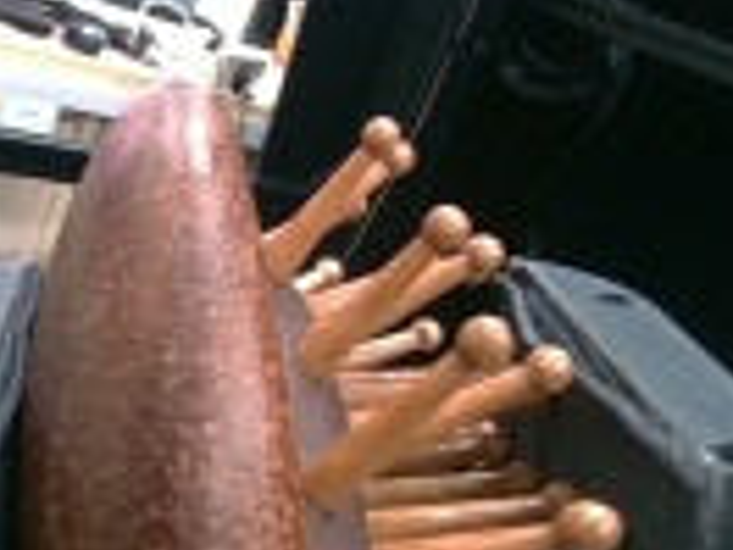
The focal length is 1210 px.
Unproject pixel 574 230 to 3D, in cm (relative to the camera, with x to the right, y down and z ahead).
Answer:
(24.5, -5.4, 154.3)

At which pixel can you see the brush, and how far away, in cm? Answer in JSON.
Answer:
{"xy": [169, 541], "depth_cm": 7.1}

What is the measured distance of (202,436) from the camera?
74 millimetres

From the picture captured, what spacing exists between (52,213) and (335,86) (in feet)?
1.432

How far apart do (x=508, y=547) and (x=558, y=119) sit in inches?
58.48

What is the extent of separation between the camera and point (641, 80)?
1.488 metres

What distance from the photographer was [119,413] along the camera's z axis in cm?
7.7

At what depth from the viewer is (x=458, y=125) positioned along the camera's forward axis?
1529 mm

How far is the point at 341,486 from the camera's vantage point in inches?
3.53

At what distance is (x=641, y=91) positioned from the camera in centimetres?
148.7

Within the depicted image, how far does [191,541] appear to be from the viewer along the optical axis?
7.0cm

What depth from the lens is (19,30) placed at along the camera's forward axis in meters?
1.551

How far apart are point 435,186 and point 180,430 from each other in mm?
1475

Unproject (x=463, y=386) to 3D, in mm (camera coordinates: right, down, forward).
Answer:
(7, 8, 92)
